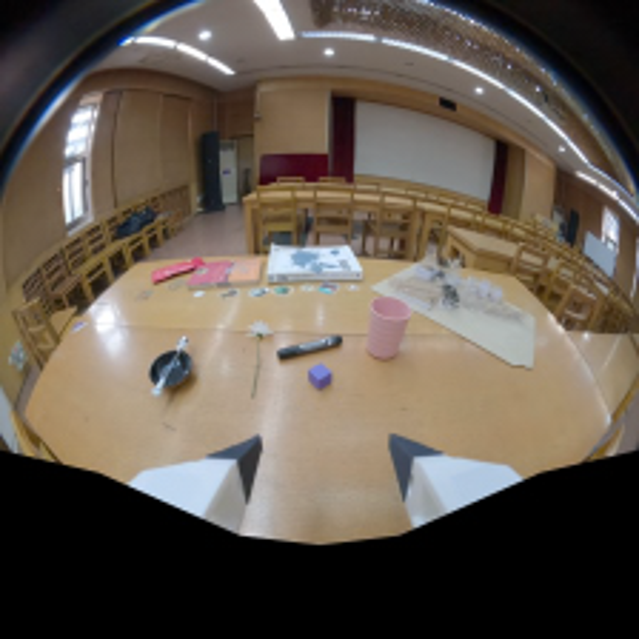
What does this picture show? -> A gripper's view of a wooden table with various small objects on it, in a large room with rows of wooden chairs and a big white screen.
distance from camera to the small dark round dish seen at x=172, y=369 (centimetres)? -> About 39.8 cm
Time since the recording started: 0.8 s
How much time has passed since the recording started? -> 0.8 s
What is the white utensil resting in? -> It is resting in the small black bowl.
How distant is the point seen at x=472, y=303 from the pink plastic cup seen at x=386, y=326 (centimetres)? -> About 40.4 cm
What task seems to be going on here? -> Handling small tabletop objects with a gripper
Not the pixel distance, the real one: how far is the small dark round dish seen at x=172, y=369 from the point at x=280, y=166 (centimetres)? -> About 600.6 cm
